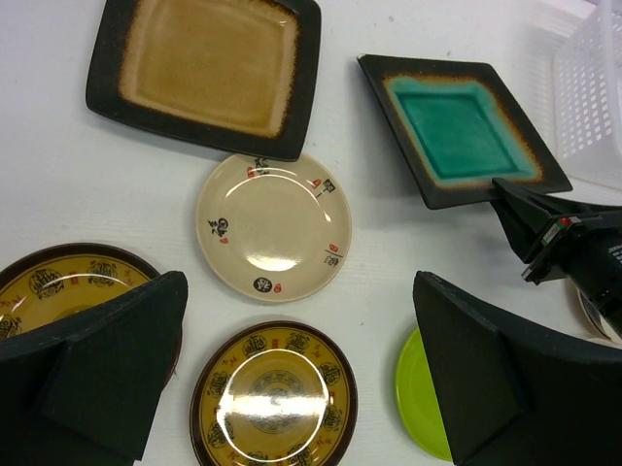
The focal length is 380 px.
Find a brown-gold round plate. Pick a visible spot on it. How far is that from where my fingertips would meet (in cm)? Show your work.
Where the fingertips would meet: at (298, 279), depth ≈ 14.9 cm
Brown-gold round plate: at (273, 397), depth ≈ 33.9 cm
Forward = object depth - fingertip depth = 33.9 - 14.9 = 19.0 cm
Right of the fingertips ≈ -3.0 cm
Down from the fingertips ≈ 12.7 cm
Total distance = √(forward² + right² + down²) = √(19.0² + (-3.0)² + 12.7²) = 23.0 cm
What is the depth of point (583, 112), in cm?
47.6
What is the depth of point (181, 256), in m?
0.337
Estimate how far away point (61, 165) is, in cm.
31.9
